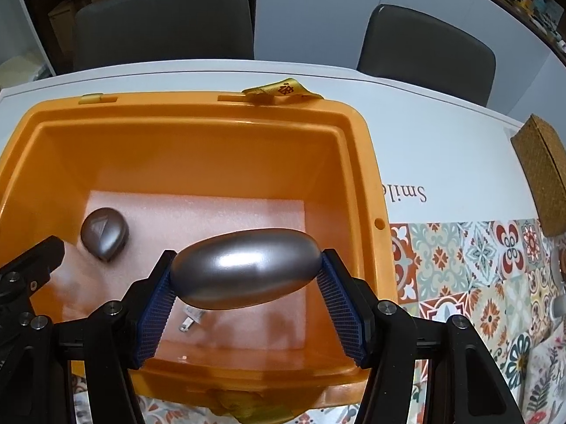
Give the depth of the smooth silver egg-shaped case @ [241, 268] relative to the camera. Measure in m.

approximately 0.09 m

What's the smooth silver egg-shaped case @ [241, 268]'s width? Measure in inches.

approximately 1 in

